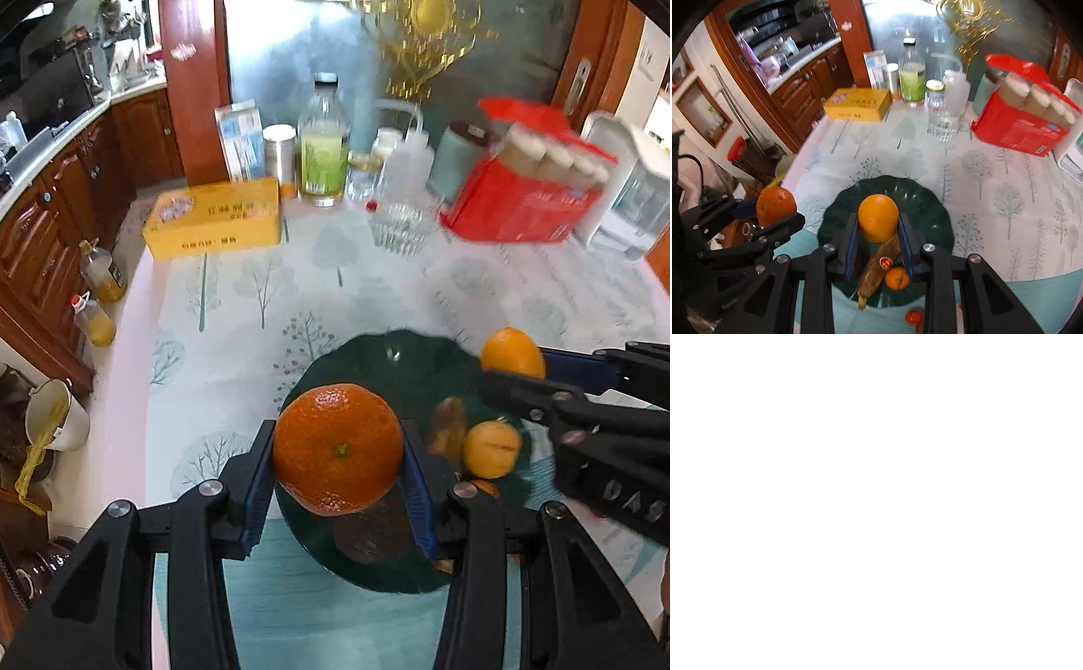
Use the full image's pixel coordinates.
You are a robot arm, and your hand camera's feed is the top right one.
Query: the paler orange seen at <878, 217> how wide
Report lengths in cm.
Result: 2.9 cm.
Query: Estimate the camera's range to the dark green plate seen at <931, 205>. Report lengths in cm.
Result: 26.5 cm.
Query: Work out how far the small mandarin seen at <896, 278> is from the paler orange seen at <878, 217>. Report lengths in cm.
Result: 16.1 cm.
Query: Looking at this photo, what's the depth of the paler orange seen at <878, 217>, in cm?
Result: 10.6 cm.
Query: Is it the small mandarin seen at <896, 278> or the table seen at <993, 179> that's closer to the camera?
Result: The small mandarin.
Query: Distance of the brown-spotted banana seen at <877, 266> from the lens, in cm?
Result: 21.3 cm.
